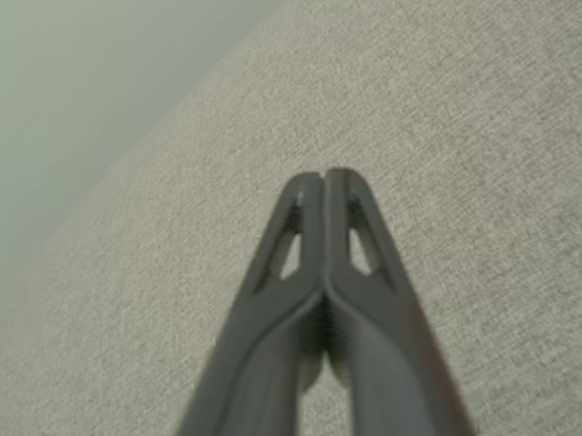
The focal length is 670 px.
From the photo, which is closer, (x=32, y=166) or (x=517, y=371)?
(x=517, y=371)

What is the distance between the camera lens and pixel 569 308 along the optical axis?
170mm

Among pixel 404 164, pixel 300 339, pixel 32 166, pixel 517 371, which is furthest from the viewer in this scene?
pixel 32 166

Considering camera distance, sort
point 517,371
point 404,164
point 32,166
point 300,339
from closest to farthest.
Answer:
1. point 300,339
2. point 517,371
3. point 404,164
4. point 32,166

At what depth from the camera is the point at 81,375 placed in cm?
34.3

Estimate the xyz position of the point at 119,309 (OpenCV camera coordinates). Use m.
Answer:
(-0.086, 0.045, 0.345)

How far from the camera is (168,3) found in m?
0.717

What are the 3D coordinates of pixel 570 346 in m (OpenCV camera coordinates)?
(0.068, 0.031, 0.166)

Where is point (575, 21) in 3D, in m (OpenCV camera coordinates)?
(0.092, -0.063, 0.208)

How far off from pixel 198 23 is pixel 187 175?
42.1 cm

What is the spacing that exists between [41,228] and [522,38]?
82.2 centimetres

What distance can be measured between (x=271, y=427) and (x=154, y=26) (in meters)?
0.722

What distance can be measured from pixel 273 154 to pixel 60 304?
187 mm

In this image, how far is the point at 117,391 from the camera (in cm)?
30.9

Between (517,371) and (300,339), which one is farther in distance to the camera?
(517,371)

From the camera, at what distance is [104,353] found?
13.15 inches

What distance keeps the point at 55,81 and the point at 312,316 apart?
76.3 centimetres

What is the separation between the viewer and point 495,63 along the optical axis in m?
0.226

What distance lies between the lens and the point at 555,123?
196mm

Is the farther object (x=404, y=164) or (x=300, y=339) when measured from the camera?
(x=404, y=164)

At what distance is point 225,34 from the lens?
748mm

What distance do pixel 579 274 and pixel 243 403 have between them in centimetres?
13.0

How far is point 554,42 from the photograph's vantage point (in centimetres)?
21.1
